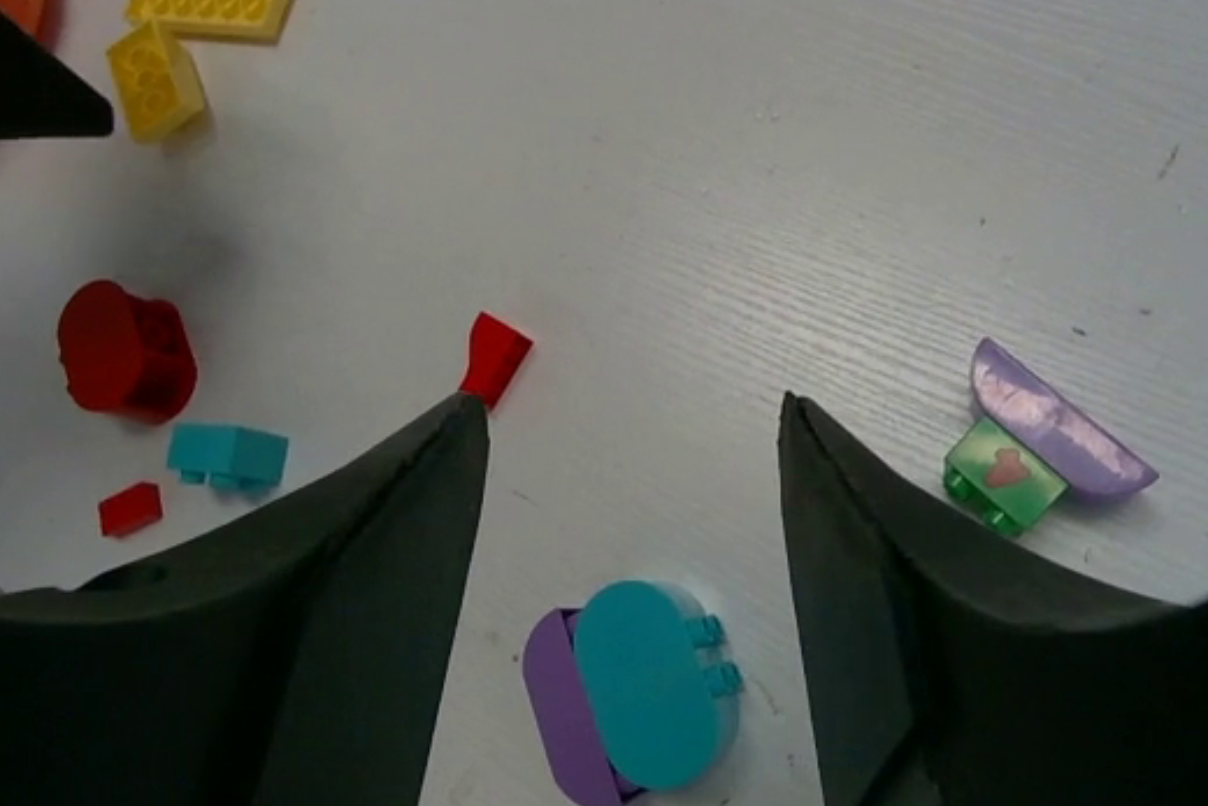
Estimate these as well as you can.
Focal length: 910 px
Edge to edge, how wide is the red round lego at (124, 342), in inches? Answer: 2.3 in
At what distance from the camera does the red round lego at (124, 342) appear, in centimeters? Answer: 38.6 cm
